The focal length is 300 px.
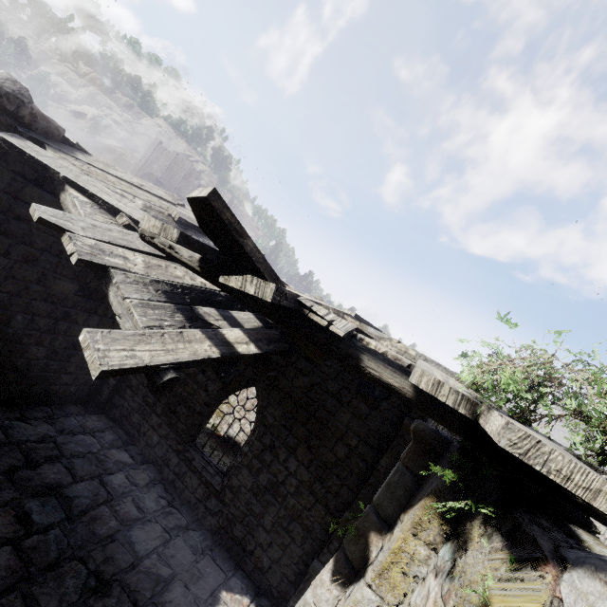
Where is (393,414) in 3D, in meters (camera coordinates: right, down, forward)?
(2.43, 3.02, 8.23)

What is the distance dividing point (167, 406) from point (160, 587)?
4751 mm

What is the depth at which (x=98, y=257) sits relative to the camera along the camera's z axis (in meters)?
4.24

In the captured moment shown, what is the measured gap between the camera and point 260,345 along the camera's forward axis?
5.44 meters

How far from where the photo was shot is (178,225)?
293 inches

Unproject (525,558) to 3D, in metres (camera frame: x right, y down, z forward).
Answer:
(1.51, 1.73, 2.06)

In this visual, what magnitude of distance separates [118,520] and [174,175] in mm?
77177

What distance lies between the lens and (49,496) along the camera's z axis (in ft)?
22.9

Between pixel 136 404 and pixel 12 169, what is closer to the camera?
pixel 12 169

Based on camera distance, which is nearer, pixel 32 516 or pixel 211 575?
pixel 32 516

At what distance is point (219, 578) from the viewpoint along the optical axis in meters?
7.79

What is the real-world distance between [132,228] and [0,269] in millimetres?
3657

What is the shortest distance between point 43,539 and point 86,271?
19.6 ft

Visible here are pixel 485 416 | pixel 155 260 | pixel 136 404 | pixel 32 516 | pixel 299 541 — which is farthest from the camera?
pixel 136 404

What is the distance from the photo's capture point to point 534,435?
178cm

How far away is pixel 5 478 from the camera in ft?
22.1

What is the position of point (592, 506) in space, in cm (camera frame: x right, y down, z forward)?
(217, 153, 228)

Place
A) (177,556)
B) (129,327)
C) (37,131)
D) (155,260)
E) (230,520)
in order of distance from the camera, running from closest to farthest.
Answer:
(129,327)
(155,260)
(37,131)
(177,556)
(230,520)

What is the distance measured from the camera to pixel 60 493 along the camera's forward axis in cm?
718

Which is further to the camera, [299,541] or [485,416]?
[299,541]

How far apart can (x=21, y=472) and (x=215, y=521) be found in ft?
16.6

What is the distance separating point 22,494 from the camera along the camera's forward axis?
664cm

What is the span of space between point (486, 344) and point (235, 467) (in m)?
8.80
